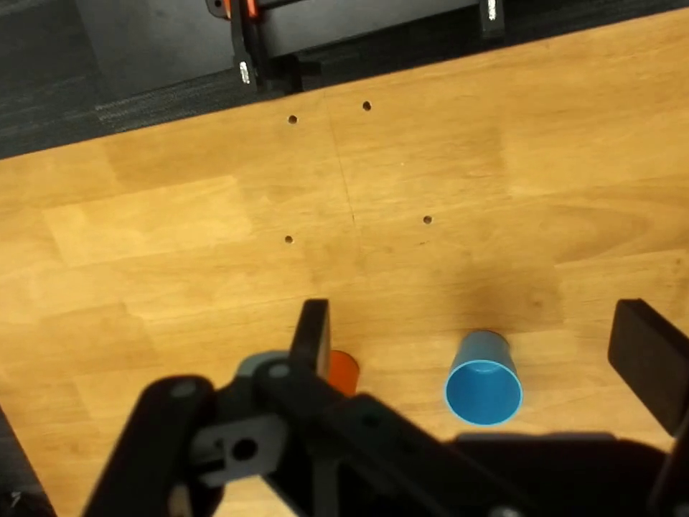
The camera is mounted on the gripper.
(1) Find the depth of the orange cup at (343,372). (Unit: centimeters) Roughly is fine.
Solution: 60 centimeters.
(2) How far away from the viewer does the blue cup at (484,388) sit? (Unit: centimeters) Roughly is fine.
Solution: 56 centimeters.
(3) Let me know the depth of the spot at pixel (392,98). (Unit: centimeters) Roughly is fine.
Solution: 52 centimeters.
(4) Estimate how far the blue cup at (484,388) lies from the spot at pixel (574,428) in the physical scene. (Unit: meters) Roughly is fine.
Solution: 0.13 meters.
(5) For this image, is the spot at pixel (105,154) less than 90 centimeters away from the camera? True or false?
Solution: True.
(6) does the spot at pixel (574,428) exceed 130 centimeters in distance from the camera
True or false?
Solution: False.
